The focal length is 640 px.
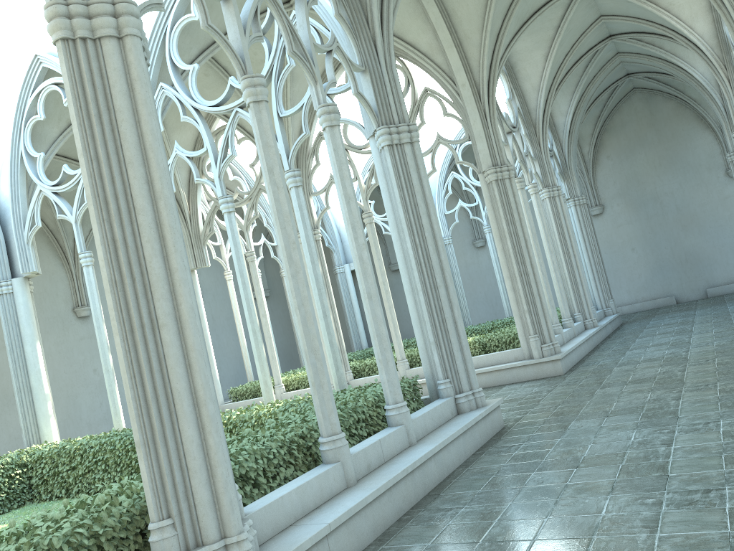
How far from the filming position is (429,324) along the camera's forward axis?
7.86 meters

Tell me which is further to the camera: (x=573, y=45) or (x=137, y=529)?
(x=573, y=45)

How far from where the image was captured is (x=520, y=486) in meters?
5.50

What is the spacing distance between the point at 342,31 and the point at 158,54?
3.51 m

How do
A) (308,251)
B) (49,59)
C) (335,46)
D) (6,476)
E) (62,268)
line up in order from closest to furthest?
(335,46)
(308,251)
(6,476)
(49,59)
(62,268)

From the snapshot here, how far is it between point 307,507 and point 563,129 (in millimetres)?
16844

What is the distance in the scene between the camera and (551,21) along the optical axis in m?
14.6

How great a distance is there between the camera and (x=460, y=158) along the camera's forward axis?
850 inches

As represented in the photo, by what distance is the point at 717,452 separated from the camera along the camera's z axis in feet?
17.0

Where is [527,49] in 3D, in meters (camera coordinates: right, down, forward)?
(3.87, -5.42, 15.28)

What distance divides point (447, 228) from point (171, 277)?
1839 centimetres

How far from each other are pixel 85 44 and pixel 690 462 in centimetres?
540

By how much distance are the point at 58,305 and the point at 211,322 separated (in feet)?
19.5

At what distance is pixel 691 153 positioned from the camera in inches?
866

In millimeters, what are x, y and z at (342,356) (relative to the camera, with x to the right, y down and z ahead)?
(-551, 1813, 14163)

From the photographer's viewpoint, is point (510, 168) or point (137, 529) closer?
point (137, 529)

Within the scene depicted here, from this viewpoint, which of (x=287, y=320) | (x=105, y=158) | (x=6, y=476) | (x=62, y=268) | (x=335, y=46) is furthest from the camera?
(x=287, y=320)

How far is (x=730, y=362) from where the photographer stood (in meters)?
8.98

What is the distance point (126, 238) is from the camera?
3940 millimetres

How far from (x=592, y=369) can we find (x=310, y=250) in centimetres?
581

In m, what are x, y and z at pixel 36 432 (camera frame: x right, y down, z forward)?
(-6.18, 2.94, 11.87)

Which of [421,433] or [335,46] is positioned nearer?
[421,433]

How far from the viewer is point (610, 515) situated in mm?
4377
